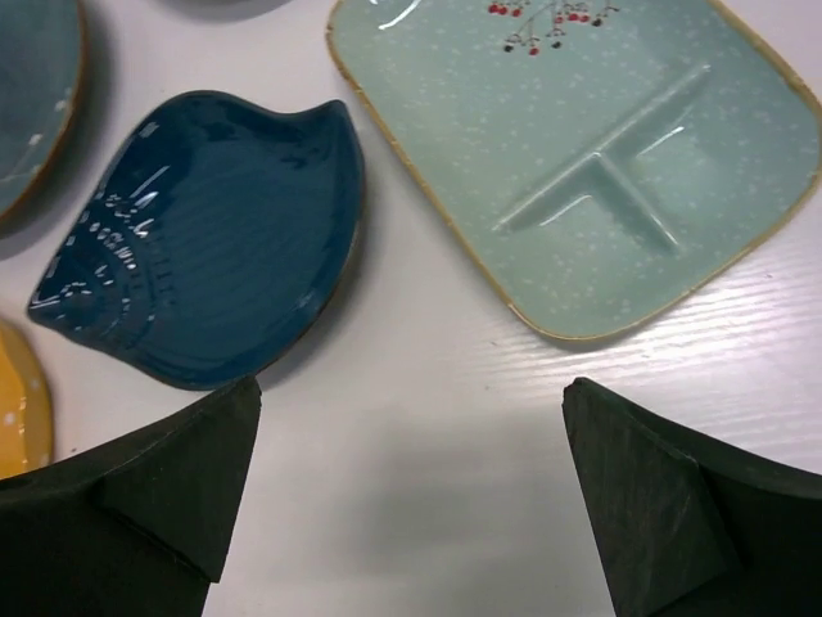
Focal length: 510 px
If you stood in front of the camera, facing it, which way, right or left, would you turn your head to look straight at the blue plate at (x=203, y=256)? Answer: right
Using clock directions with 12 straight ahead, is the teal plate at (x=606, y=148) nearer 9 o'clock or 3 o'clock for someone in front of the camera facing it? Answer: 9 o'clock
